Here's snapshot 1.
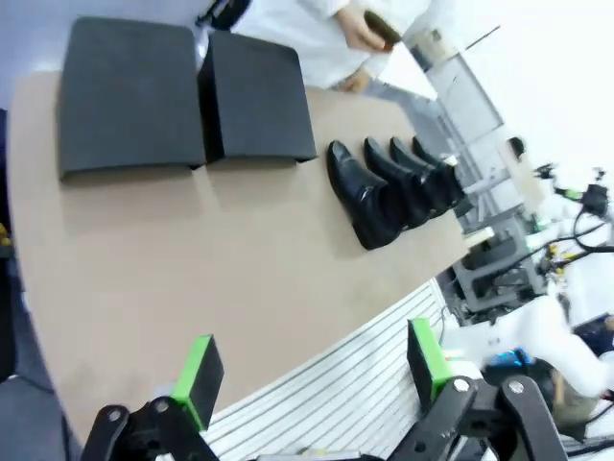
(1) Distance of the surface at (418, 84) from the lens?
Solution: Approx. 143.7 centimeters
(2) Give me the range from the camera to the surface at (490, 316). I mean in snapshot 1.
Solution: Approx. 262.2 centimeters
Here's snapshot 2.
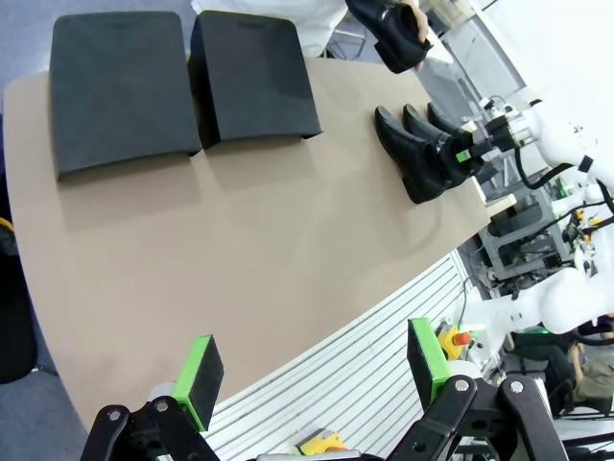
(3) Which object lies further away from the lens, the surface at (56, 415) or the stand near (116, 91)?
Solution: The surface at (56, 415)
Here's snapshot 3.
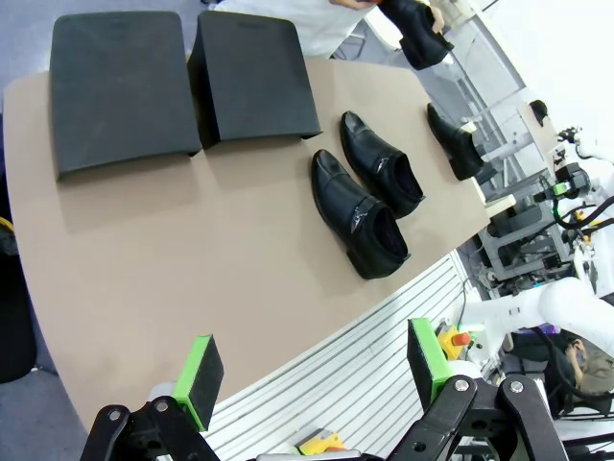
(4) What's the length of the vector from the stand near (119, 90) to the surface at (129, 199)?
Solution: Approx. 15.9 centimeters
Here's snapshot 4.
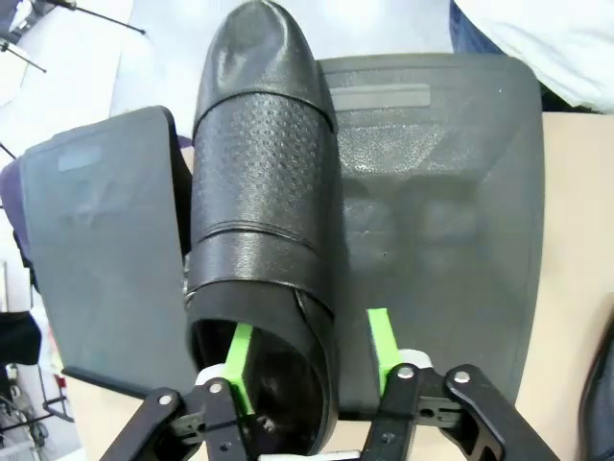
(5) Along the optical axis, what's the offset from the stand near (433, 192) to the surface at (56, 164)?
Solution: Approx. 5.9 centimeters
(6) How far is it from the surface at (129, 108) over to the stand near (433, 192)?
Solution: Approx. 175.7 centimeters
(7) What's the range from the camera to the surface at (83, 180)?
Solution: Approx. 24.8 centimeters
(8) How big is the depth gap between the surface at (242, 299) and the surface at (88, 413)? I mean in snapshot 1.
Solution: Approx. 20.7 centimeters
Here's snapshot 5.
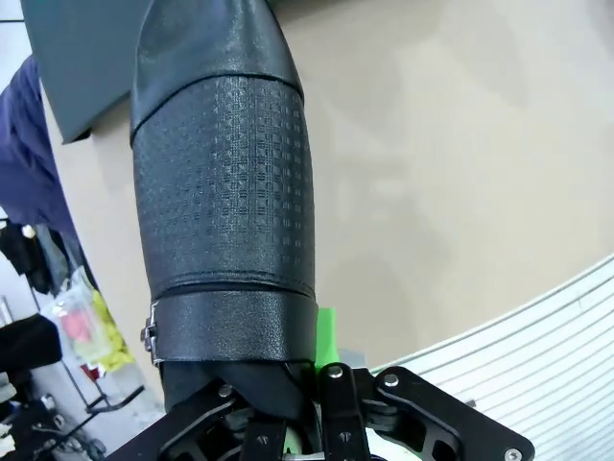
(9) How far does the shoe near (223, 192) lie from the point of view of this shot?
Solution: Approx. 10.5 centimeters
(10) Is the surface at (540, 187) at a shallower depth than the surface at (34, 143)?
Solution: Yes
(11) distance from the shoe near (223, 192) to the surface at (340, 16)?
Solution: Approx. 29.0 centimeters
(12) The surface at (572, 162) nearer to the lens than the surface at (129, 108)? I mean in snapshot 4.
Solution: Yes
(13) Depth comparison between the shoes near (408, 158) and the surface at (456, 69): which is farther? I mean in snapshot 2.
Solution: The surface at (456, 69)
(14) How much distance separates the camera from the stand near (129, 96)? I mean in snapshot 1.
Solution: Approx. 42.2 centimeters
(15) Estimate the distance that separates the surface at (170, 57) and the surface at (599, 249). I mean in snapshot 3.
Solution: Approx. 281.5 centimeters
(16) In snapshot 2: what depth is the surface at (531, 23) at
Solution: Approx. 243.2 centimeters
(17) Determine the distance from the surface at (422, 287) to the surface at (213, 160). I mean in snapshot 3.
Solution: Approx. 69.2 centimeters
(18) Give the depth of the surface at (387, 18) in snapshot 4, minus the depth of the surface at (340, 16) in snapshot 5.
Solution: 81.8 centimeters
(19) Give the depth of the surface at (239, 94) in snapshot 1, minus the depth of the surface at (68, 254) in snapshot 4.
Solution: 29.0 centimeters
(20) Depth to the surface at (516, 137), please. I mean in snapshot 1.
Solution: Approx. 232.2 centimeters
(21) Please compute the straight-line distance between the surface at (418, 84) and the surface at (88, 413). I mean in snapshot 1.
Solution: Approx. 162.8 centimeters
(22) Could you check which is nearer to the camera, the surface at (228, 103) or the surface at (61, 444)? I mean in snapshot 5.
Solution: The surface at (228, 103)
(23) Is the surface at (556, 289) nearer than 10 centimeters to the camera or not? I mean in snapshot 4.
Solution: No
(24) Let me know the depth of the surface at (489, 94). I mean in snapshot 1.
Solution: Approx. 306.2 centimeters
